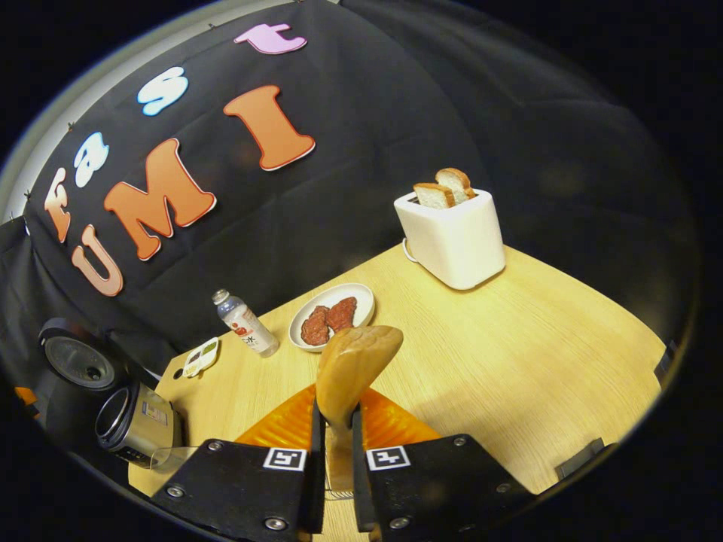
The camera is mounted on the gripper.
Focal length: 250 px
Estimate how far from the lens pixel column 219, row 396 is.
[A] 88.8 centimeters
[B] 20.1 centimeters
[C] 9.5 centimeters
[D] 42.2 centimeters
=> D
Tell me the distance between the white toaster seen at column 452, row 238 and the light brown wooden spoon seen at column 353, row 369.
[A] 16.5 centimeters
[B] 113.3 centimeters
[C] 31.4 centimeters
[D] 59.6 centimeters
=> C
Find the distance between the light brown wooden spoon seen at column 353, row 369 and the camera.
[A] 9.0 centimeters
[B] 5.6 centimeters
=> A
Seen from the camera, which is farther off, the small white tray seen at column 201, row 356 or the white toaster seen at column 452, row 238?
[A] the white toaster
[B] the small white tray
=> B
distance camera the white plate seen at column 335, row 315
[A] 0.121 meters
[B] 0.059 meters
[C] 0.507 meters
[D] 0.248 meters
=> C
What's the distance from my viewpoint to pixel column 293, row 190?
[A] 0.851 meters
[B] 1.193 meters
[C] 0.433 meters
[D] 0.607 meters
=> D
